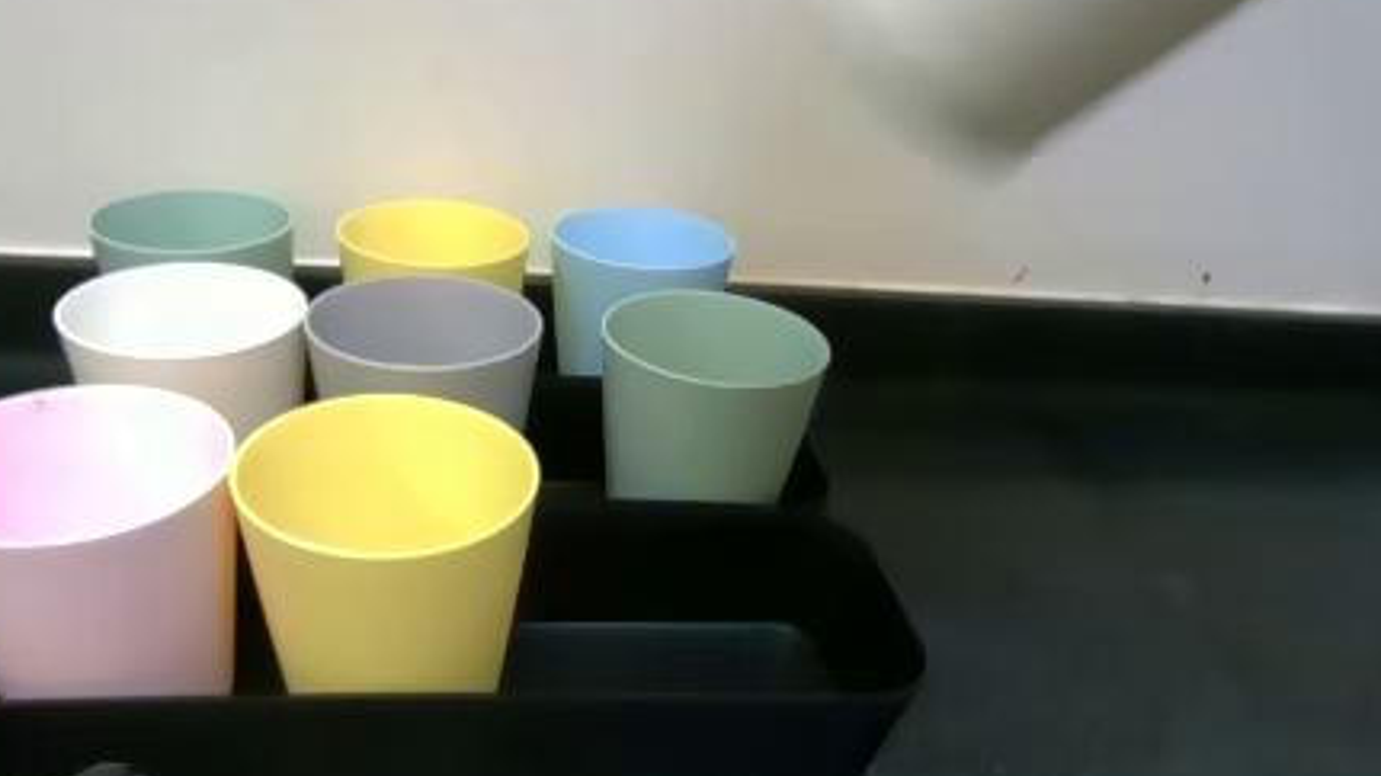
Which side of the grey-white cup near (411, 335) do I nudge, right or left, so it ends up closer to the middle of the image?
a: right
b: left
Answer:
b
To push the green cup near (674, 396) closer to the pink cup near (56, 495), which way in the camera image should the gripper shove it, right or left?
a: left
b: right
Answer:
a
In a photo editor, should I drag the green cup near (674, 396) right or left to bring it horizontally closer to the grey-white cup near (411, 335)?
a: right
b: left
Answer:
b
